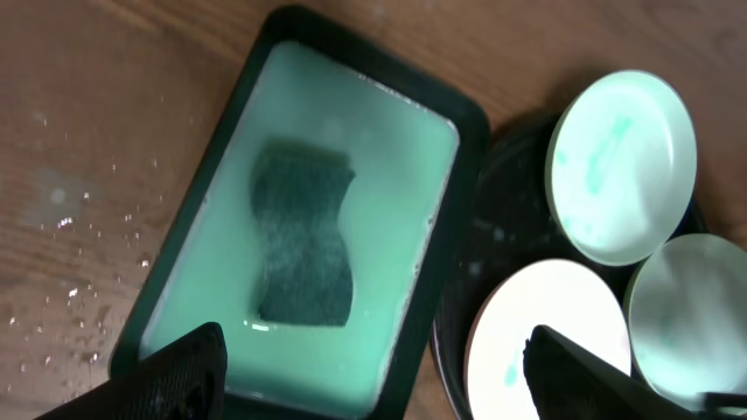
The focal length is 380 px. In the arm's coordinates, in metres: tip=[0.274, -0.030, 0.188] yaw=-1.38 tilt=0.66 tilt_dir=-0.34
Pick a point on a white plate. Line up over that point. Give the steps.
White plate: pixel (623, 151)
Where the gripper would land: (281, 283)
Gap right in the image: about 0.333 m
Gap up in the image: about 0.125 m
Image right, in the arm's axes = (cos(yaw), sin(yaw)) = (cos(-1.38), sin(-1.38)) = (0.190, -0.982)
Image up, in the arm's axes = (-sin(yaw), cos(yaw)) = (0.982, 0.190)
Move = gap right * image right + gap up * image up = 0.333 * (0.190, -0.982) + 0.125 * (0.982, 0.190) = (0.186, -0.303) m
New position = tip + move = (0.274, -0.030) + (0.186, -0.303) = (0.460, -0.333) m
Length of the move = sqrt(0.186^2 + (-0.303)^2) = 0.356 m
Lined up before the move (within 0.02 m)? 0.356 >= 0.02, so no
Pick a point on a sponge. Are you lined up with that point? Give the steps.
Sponge: pixel (301, 181)
Where the gripper would land: (281, 283)
Gap right in the image: about 0.010 m
Gap up in the image: about 0.069 m
Image right, in the arm's axes = (cos(yaw), sin(yaw)) = (cos(-1.38), sin(-1.38)) = (0.190, -0.982)
Image up, in the arm's axes = (-sin(yaw), cos(yaw)) = (0.982, 0.190)
Move = gap right * image right + gap up * image up = 0.010 * (0.190, -0.982) + 0.069 * (0.982, 0.190) = (0.070, 0.003) m
New position = tip + move = (0.274, -0.030) + (0.070, 0.003) = (0.344, -0.027) m
Length of the move = sqrt(0.070^2 + 0.003^2) = 0.070 m
Lined up (within 0.02 m)? 0.070 >= 0.02, so no
